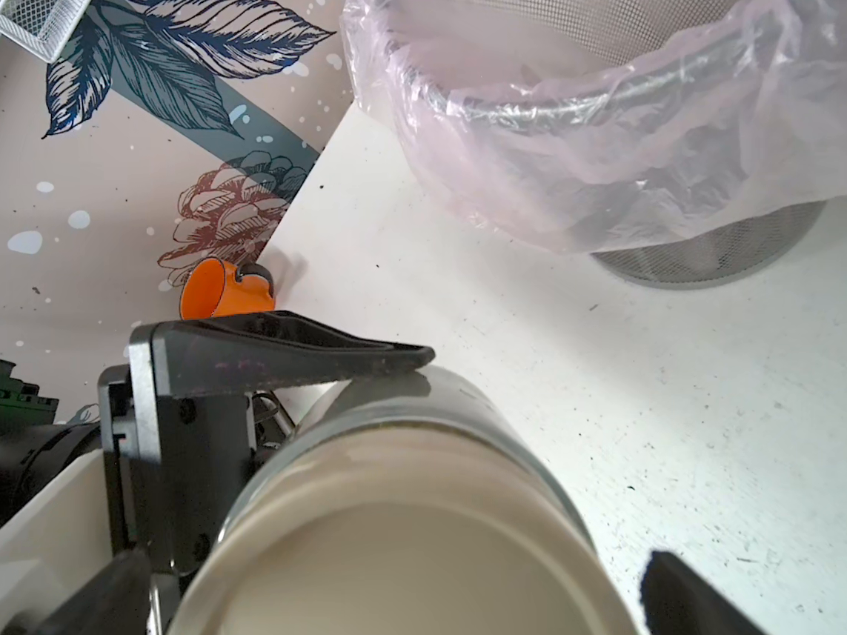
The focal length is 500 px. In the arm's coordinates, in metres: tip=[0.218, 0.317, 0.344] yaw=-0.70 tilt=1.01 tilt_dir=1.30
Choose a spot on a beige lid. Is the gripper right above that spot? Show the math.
Beige lid: pixel (390, 629)
Spot straight below the gripper: (393, 577)
Gap right in the picture ≈ 0.007 m
Gap up in the picture ≈ -0.006 m
Picture right, in the arm's axes = (cos(yaw), sin(yaw)) = (cos(-0.70), sin(-0.70)) = (0.765, -0.644)
Picture up, in the arm's axes = (-sin(yaw), cos(yaw)) = (0.644, 0.765)
Move = gap right · picture right + gap up · picture up = 0.007 · (0.765, -0.644) + (-0.006) · (0.644, 0.765) = (0.001, -0.009) m
Goal = tip + move = (0.218, 0.317) + (0.001, -0.009) = (0.219, 0.308) m
Length of the move = √(0.001² + (-0.009)²) = 0.009 m
Lined up (within 0.02 m)? 0.009 < 0.02, so yes
